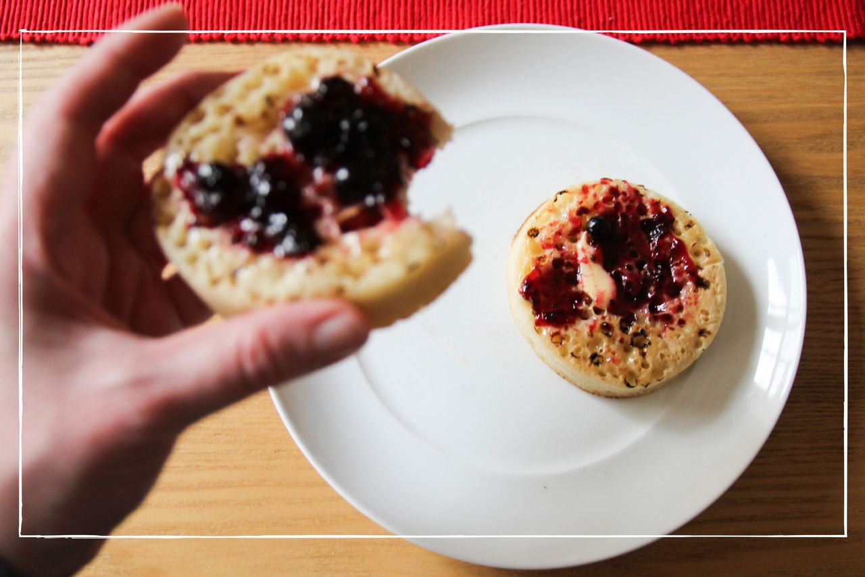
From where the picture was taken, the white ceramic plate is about 41 cm away.
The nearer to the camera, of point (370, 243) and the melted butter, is point (370, 243).
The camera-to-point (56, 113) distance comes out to 30 cm.
